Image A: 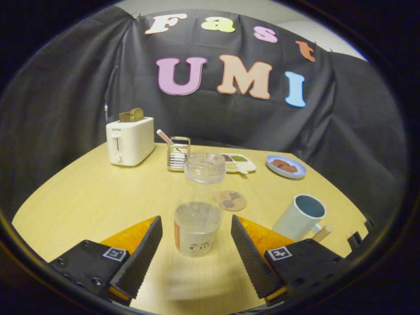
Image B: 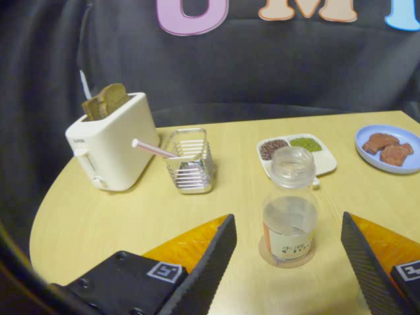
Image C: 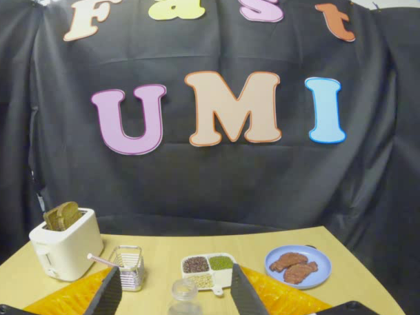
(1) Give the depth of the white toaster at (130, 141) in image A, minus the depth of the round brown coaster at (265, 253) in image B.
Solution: 11.7cm
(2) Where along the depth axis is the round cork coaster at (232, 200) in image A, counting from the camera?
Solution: 33.5cm
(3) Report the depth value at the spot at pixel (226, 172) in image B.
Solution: 43.5cm
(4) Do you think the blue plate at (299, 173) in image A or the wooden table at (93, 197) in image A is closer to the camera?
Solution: the wooden table
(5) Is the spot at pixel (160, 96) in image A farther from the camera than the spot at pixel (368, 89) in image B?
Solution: yes
